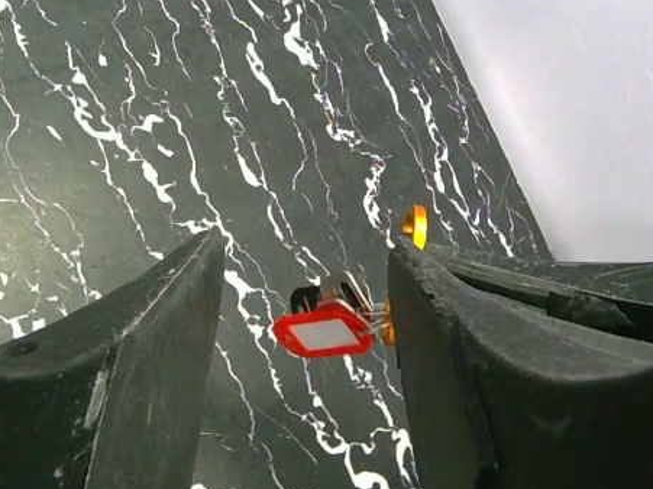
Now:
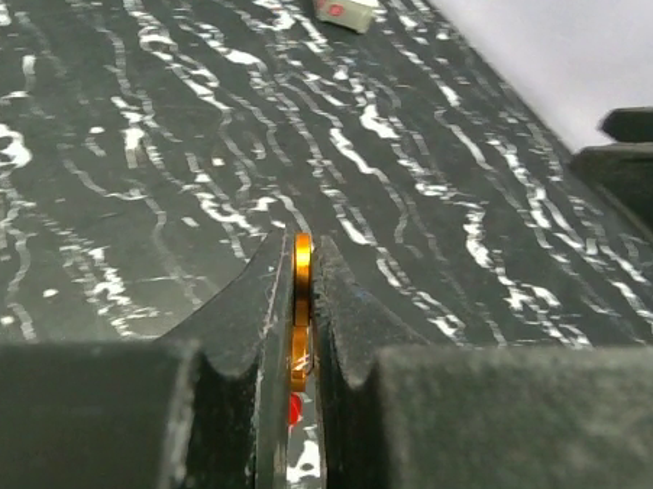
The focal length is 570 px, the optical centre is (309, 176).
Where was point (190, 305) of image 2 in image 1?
[37, 239]
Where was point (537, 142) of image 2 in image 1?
[457, 98]
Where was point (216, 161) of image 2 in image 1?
[100, 59]
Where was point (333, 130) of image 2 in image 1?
[249, 45]
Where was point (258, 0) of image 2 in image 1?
out of view
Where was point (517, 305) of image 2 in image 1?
hidden
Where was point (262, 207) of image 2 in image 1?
[147, 127]
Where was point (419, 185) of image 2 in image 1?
[328, 127]
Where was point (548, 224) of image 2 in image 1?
[444, 189]
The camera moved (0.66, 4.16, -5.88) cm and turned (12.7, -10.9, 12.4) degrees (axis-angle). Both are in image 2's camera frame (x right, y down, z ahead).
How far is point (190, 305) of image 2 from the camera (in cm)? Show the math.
Same point in image 1: (37, 239)
Lens distortion: small
Without the rotation = (37, 239) rotated by (-12.7, 10.9, -12.4) degrees = (181, 409)
Shift in y = 409 − 305 = 104 px
Pixels from centre = 409 − 176 = 233 px
Depth = (focal length × move down − pixels from centre × move ahead) ÷ shift = (570 × 4.16 − 233 × (-5.88)) ÷ 104 = (2371.2 − (-1370.04)) ÷ 104 = 3741.24 ÷ 104 = 36.0 cm
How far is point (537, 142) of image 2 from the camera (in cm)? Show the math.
Same point in image 1: (457, 98)
Lens distortion: small
Without the rotation = (457, 98) rotated by (-12.7, 10.9, -12.4) degrees = (569, 179)
Shift in y = 179 − 142 = 37 px
Pixels from centre = 179 − 176 = 3 px
Depth = (focal length × move down − pixels from centre × move ahead) ÷ shift = (570 × 4.16 − 3 × (-5.88)) ÷ 37 = (2371.2 − (-17.64)) ÷ 37 = 2388.84 ÷ 37 = 64.6 cm
